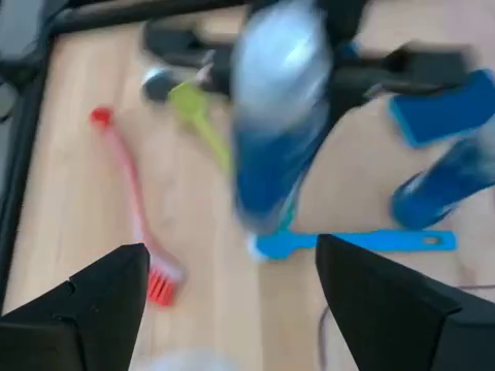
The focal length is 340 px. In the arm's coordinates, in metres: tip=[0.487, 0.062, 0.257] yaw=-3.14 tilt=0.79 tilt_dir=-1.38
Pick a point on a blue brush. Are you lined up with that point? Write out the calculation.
Blue brush: pixel (272, 246)
Spot straight below the gripper: (258, 309)
Error right in the picture ≈ 0.019 m
Error up in the picture ≈ 0.058 m
Picture right, in the arm's axes = (cos(yaw), sin(yaw)) = (cos(-3.14), sin(-3.14)) = (-1.000, -0.002)
Picture up, in the arm's axes = (-sin(yaw), cos(yaw)) = (0.002, -1.000)
Move = error right · picture right + error up · picture up = 0.019 · (-1.000, -0.002) + 0.058 · (0.002, -1.000) = (-0.019, -0.058) m
Goal = tip + move = (0.487, 0.062) + (-0.019, -0.058) = (0.468, 0.004) m
Length of the move = √((-0.019)² + (-0.058)²) = 0.061 m
Lined up (within 0.02 m)? 0.061 ≥ 0.02, so no
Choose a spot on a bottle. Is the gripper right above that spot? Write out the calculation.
Bottle: pixel (486, 156)
Spot straight below the gripper: (258, 309)
Error right in the picture ≈ 0.159 m
Error up in the picture ≈ 0.082 m
Picture right, in the arm's axes = (cos(yaw), sin(yaw)) = (cos(-3.14), sin(-3.14)) = (-1.000, -0.002)
Picture up, in the arm's axes = (-sin(yaw), cos(yaw)) = (0.002, -1.000)
Move = error right · picture right + error up · picture up = 0.159 · (-1.000, -0.002) + 0.082 · (0.002, -1.000) = (-0.159, -0.082) m
Goal = tip + move = (0.487, 0.062) + (-0.159, -0.082) = (0.328, -0.020) m
Length of the move = √((-0.159)² + (-0.082)²) = 0.179 m
Lined up (within 0.02 m)? 0.179 ≥ 0.02, so no
